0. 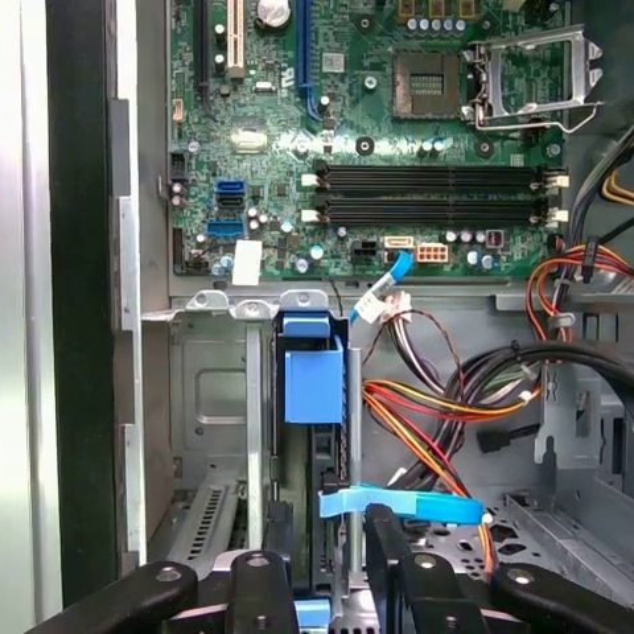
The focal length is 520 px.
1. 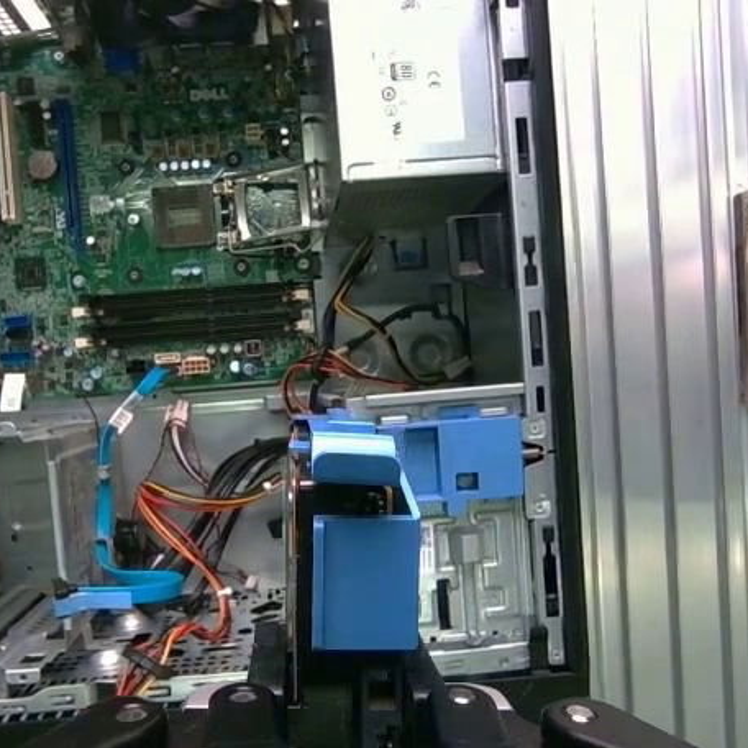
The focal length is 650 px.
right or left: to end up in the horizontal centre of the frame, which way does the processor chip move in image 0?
Left.

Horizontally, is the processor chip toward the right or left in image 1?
Left.

